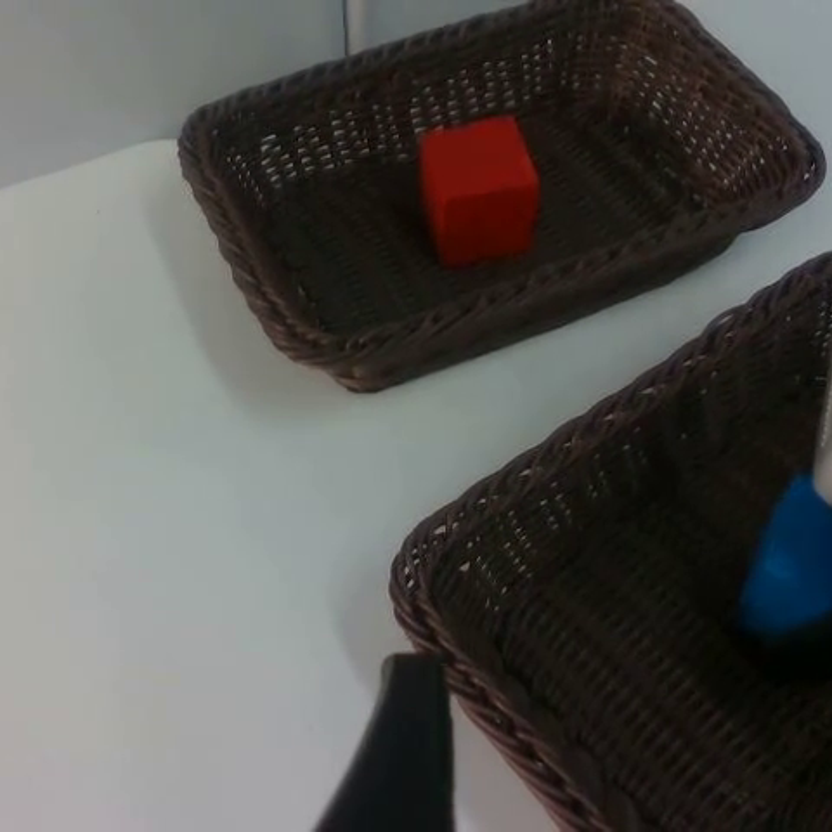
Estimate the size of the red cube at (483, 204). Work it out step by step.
Physical size ≈ 6.9 cm
Endpoints: (467, 125), (495, 257)
Apparent size = sqrt((495 - 467)^2 + (257 - 125)^2) = 135 px
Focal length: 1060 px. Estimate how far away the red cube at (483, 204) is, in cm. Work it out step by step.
Depth = focal length * physical size / apparent size = 1060 * 6.9 / 135 = 54.2 cm
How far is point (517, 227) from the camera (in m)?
0.550
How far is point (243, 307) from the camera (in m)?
0.581
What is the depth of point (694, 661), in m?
0.445
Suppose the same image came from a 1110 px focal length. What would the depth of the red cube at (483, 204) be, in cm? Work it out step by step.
Depth = focal length * physical size / apparent size = 1110 * 6.9 / 135 = 56.7 cm
